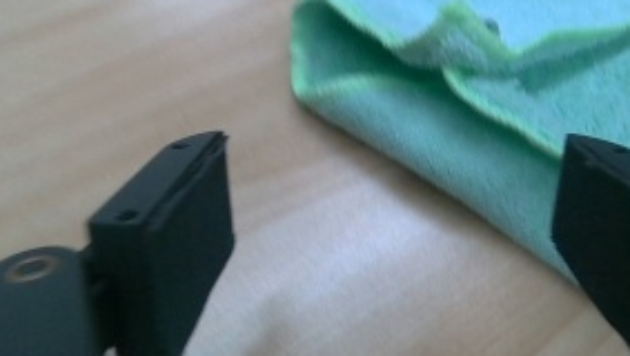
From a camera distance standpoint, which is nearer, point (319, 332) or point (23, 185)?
point (319, 332)

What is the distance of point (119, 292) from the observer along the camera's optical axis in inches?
3.05

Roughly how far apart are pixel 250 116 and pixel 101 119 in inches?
2.08

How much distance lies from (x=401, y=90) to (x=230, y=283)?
0.089 metres

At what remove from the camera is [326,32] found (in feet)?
0.612

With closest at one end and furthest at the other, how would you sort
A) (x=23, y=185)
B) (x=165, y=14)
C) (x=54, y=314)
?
(x=54, y=314) → (x=23, y=185) → (x=165, y=14)

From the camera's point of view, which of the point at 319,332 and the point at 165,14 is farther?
the point at 165,14

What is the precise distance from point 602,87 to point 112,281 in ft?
0.633

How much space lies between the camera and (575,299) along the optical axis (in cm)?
15.0

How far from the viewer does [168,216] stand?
79 millimetres

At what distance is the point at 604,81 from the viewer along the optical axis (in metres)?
0.189

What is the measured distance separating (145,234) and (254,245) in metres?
0.085

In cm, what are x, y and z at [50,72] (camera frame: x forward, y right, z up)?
(18.9, -9.9, 4.0)

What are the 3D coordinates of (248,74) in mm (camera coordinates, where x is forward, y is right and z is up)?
(189, -25, 40)

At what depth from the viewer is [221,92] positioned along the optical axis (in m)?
0.185

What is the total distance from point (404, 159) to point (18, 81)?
144 mm

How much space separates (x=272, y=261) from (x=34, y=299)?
91 millimetres

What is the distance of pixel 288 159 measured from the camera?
173 millimetres

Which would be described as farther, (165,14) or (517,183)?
(165,14)

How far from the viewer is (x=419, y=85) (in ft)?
0.576

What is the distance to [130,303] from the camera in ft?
0.255

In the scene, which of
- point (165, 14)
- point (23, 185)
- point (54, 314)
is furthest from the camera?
point (165, 14)

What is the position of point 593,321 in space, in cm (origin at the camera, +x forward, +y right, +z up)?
(14.7, 8.9, -4.6)
